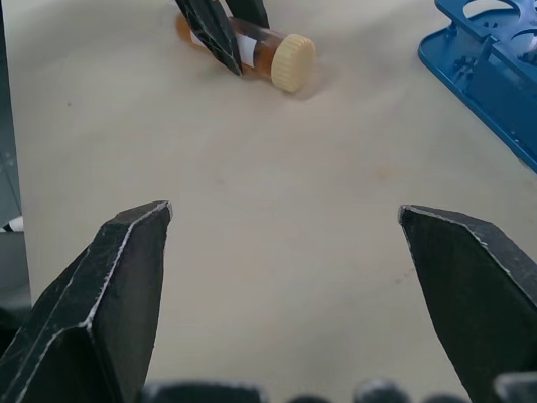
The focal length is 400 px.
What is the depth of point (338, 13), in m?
0.301
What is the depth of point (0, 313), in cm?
37.6
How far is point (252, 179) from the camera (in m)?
0.233
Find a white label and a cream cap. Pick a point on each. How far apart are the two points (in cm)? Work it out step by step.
White label: pixel (246, 44), depth ≈ 25.7 cm
Cream cap: pixel (295, 55), depth ≈ 24.3 cm
Offset in the image plane ≈ 3.3 cm
Depth offset = 25.7 − 24.3 = 1.4 cm
Distance = √(offset in the image plane² + depth offset²) = √(3.3² + 1.4²) = 3.6 cm
